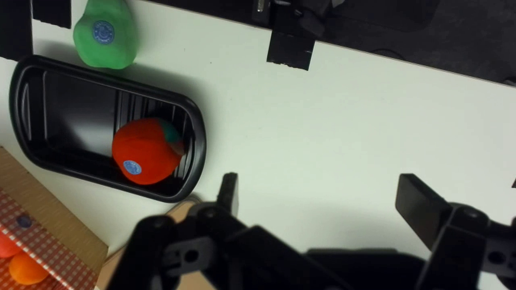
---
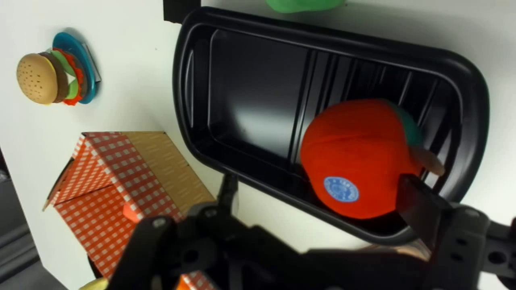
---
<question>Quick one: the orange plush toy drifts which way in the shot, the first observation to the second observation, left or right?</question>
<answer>right</answer>
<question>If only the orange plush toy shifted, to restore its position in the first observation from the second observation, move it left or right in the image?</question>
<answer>left</answer>
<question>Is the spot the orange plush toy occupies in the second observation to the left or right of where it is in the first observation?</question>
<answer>right</answer>
